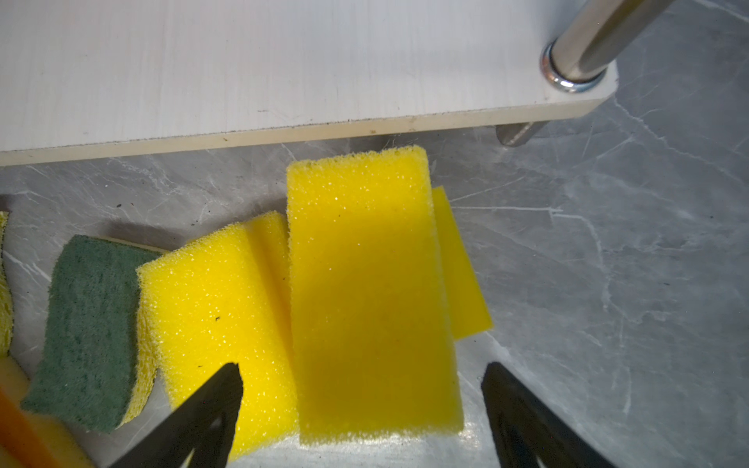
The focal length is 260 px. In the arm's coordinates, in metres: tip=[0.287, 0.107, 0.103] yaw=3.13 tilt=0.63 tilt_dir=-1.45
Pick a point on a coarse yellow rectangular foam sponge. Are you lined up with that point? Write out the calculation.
Coarse yellow rectangular foam sponge: pixel (370, 322)
Where the gripper would land if it went straight down: (365, 366)
Gap right in the picture ≈ 0.002 m
Gap up in the picture ≈ 0.015 m
Picture right, in the arm's axes = (cos(yaw), sin(yaw)) = (cos(3.13), sin(3.13)) = (-1.000, 0.012)
Picture up, in the arm's axes = (-sin(yaw), cos(yaw)) = (-0.012, -1.000)
Move = gap right · picture right + gap up · picture up = 0.002 · (-1.000, 0.012) + 0.015 · (-0.012, -1.000) = (-0.002, -0.015) m
Goal = tip + move = (0.287, 0.107) + (-0.002, -0.015) = (0.285, 0.092) m
Length of the move = √((-0.002)² + (-0.015)²) = 0.015 m
Lined up (within 0.02 m)? 0.015 < 0.02, so yes
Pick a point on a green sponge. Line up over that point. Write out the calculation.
Green sponge: pixel (89, 389)
Where the gripper would land if it went straight down: (365, 366)
Gap right in the picture ≈ -0.187 m
Gap up in the picture ≈ -0.036 m
Picture right, in the arm's axes = (cos(yaw), sin(yaw)) = (cos(3.13), sin(3.13)) = (-1.000, 0.012)
Picture up, in the arm's axes = (-sin(yaw), cos(yaw)) = (-0.012, -1.000)
Move = gap right · picture right + gap up · picture up = -0.187 · (-1.000, 0.012) + (-0.036) · (-0.012, -1.000) = (0.187, 0.034) m
Goal = tip + move = (0.287, 0.107) + (0.187, 0.034) = (0.474, 0.141) m
Length of the move = √(0.187² + 0.034²) = 0.190 m
Lined up already (within 0.02 m)? 0.190 ≥ 0.02, so no
